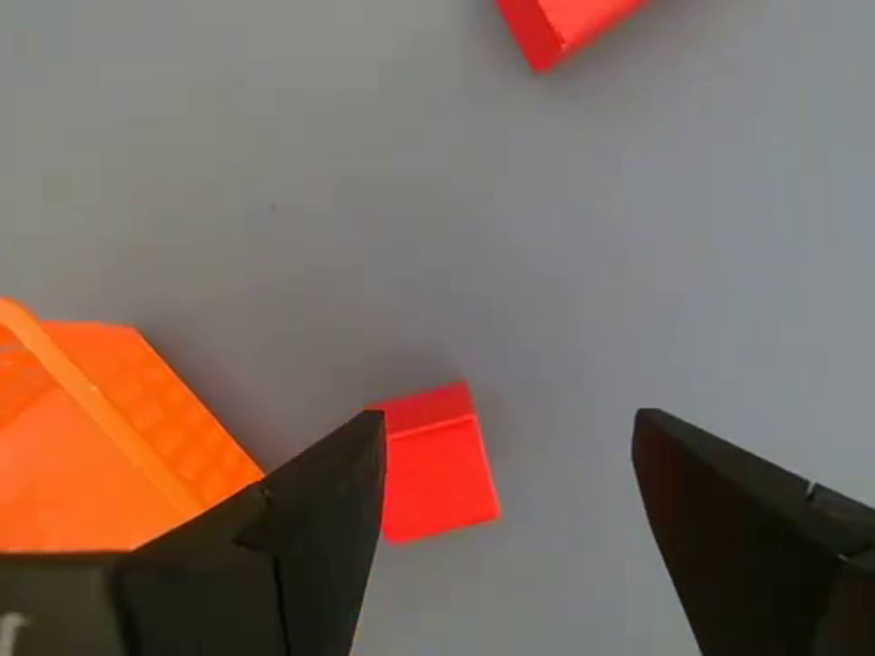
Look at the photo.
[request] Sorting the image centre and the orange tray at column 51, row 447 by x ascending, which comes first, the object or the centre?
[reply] the object
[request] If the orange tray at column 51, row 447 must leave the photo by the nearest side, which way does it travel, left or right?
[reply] left
